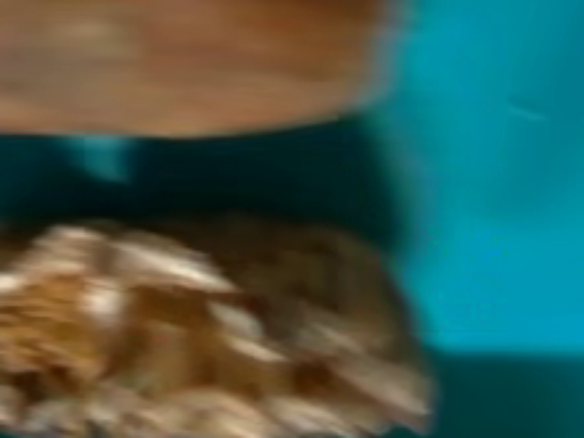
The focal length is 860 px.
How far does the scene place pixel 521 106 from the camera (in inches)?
4.43

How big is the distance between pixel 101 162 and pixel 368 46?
47 millimetres

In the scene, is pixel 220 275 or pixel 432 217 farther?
pixel 432 217

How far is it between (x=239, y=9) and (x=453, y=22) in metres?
0.038

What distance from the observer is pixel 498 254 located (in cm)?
12.5

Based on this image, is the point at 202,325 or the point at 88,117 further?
the point at 202,325

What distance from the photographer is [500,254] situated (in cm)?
12.5

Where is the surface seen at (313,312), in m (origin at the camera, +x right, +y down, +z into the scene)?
(0.002, 0.011, 0.102)

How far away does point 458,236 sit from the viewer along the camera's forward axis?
4.85 inches

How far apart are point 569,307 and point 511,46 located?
42mm

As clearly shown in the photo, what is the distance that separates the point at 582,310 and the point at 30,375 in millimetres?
80

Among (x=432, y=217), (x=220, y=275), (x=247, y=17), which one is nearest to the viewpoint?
(x=247, y=17)

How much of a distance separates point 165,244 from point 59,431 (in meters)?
0.033

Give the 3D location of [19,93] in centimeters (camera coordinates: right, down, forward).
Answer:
(-2.6, -1.2, 8.0)

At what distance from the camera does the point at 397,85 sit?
0.362 feet

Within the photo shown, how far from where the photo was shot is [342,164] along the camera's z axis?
116 mm

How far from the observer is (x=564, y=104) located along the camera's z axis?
0.369ft

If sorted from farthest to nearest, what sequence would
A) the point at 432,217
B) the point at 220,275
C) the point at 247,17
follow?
the point at 432,217
the point at 220,275
the point at 247,17

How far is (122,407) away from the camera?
10.8 cm

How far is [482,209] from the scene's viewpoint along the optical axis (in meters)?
0.121

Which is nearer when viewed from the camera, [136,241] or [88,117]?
[88,117]

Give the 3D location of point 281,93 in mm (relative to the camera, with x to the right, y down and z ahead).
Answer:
(-1, -11, 80)
